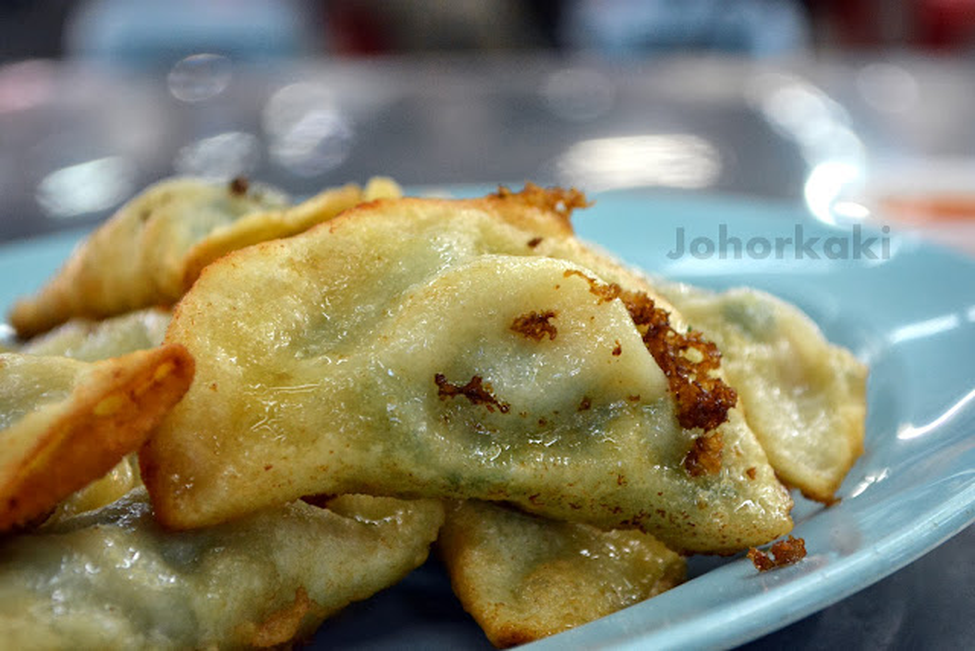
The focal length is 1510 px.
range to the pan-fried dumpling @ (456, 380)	18.9 cm
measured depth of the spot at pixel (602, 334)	18.9 cm
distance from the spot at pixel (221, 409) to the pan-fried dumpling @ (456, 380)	3.0 cm
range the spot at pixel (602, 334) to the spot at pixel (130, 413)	5.9 cm
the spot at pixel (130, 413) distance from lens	17.0 cm
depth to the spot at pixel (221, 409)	17.9 cm
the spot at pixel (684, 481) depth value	19.0 cm
